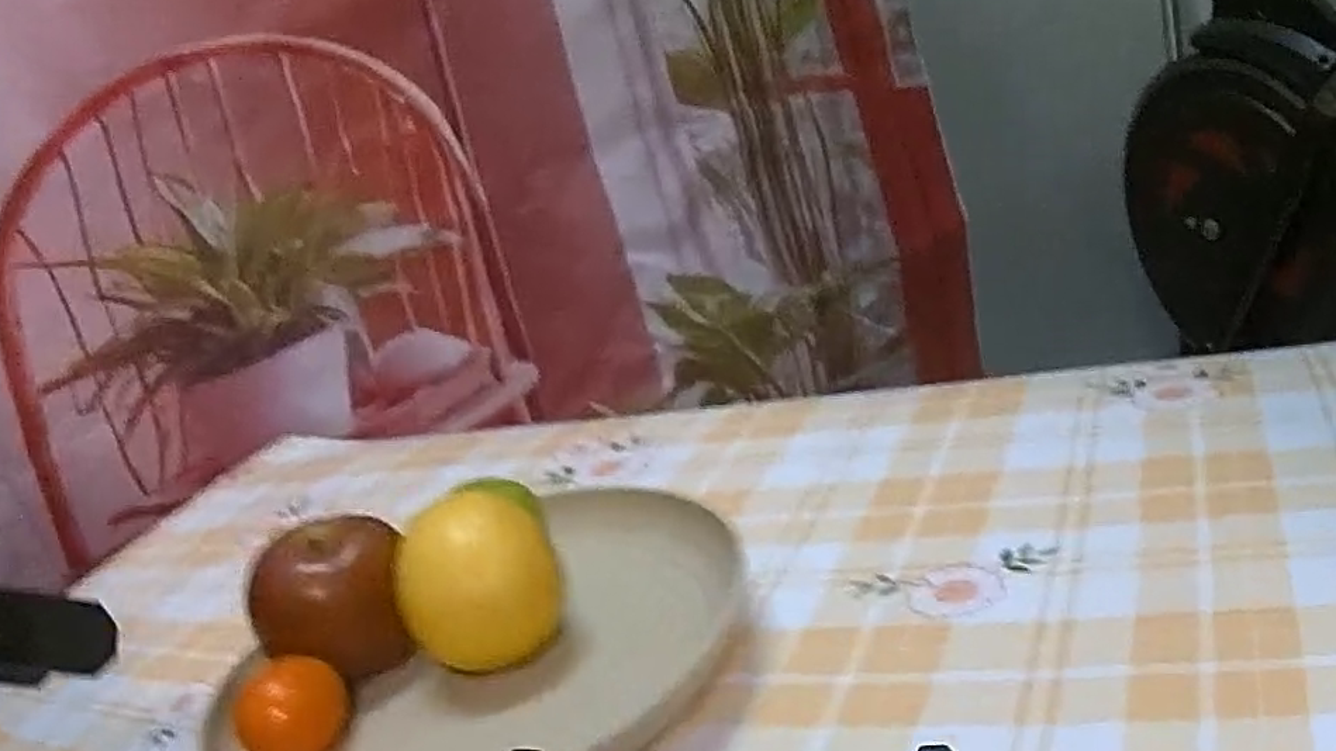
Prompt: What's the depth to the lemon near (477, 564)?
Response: 330 millimetres

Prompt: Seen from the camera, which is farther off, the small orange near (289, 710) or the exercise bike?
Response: the exercise bike

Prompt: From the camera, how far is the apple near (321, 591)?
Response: 345 millimetres

